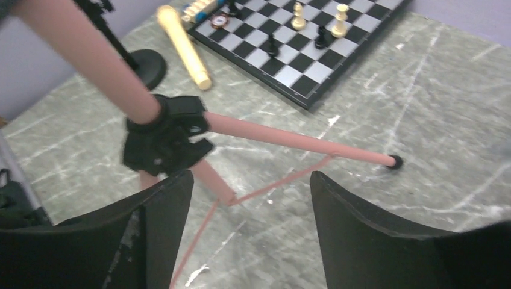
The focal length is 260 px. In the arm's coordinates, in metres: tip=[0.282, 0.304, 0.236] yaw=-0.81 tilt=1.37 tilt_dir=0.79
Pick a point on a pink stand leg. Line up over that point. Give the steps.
Pink stand leg: pixel (53, 17)
Going straight down, the gripper lands at: (284, 237)
Offset right in the image ≈ -0.057 m
Offset up in the image ≈ 0.033 m
Image right, in the arm's axes = (cos(yaw), sin(yaw)) = (cos(-0.81), sin(-0.81)) = (0.689, -0.724)
Image up, in the arm's axes = (-sin(yaw), cos(yaw)) = (0.724, 0.689)
Move = offset right × image right + offset up × image up = -0.057 × (0.689, -0.724) + 0.033 × (0.724, 0.689) = (-0.015, 0.064) m
Goal = tip + move = (0.282, 0.304) + (-0.015, 0.064) = (0.267, 0.368) m
Length of the move = √((-0.015)² + 0.064²) = 0.066 m
Already lined up (within 0.02 m)? 0.066 ≥ 0.02, so no
